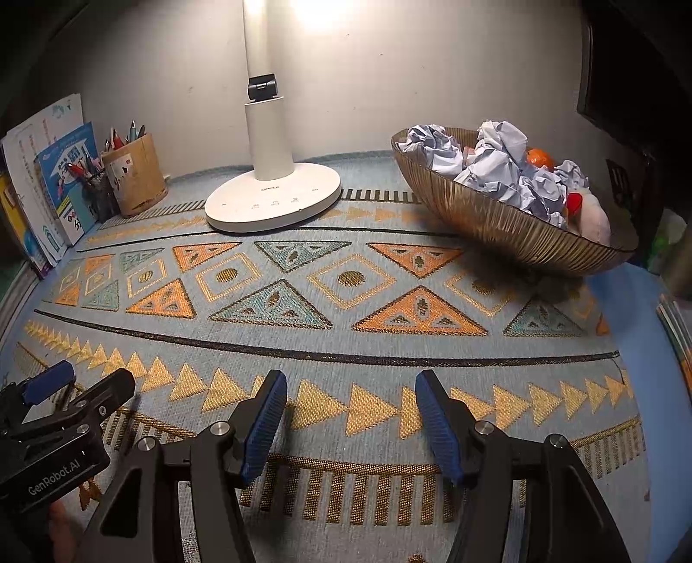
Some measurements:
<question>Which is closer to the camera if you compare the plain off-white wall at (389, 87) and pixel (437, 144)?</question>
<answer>pixel (437, 144)</answer>
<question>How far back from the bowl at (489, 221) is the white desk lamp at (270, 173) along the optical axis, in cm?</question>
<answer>13.4 cm</answer>
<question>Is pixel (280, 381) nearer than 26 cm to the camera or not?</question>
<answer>yes</answer>
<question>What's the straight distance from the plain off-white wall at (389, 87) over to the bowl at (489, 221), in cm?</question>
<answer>25.2 cm</answer>
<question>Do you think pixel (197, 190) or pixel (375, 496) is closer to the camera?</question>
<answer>pixel (375, 496)</answer>
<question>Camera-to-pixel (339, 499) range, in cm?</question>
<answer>9.7 cm</answer>
